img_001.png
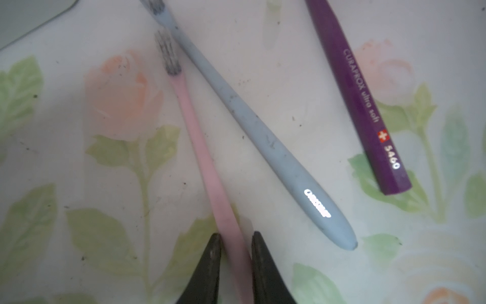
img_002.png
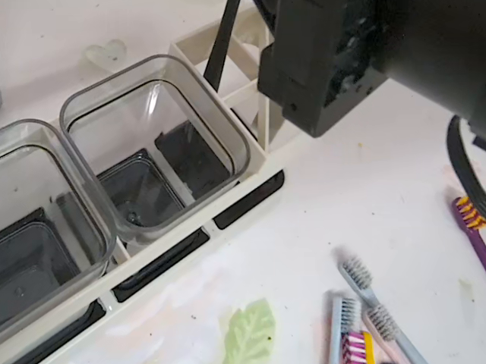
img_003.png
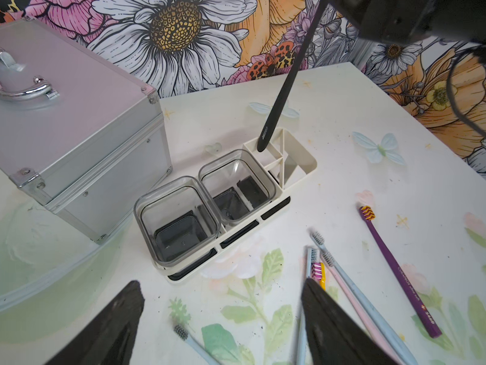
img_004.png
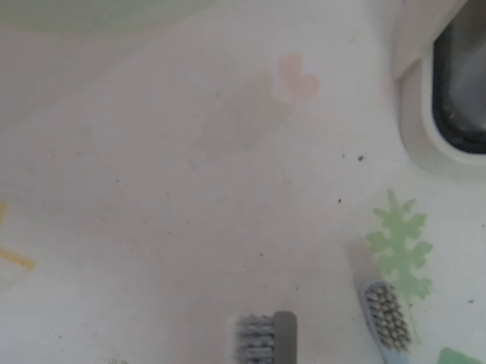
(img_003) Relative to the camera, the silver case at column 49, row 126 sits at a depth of 179 millimetres.
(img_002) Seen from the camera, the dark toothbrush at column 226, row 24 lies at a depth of 266 millimetres.
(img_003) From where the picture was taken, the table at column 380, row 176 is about 442 millimetres away.
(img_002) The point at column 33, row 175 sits 237 millimetres from the camera.
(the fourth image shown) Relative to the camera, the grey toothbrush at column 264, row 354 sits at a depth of 93 millimetres.
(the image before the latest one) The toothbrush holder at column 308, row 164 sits 282 millimetres from the camera.
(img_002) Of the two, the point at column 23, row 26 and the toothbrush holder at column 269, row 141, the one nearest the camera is the toothbrush holder at column 269, row 141.
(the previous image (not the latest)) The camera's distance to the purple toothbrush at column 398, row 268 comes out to 341 millimetres.
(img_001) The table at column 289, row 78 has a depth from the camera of 105 millimetres.
